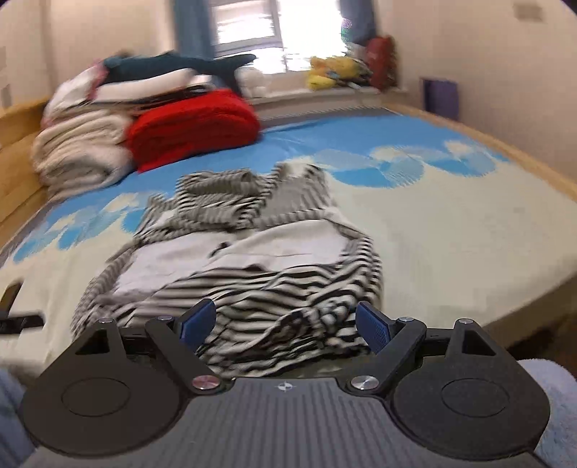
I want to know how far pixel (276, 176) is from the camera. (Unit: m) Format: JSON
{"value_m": 0.646}
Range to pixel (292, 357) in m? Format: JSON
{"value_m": 0.271}
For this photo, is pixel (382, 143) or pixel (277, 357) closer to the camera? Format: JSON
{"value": "pixel (277, 357)"}
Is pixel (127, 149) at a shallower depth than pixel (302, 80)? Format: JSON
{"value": true}
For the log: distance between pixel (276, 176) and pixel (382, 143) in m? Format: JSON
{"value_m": 0.477}
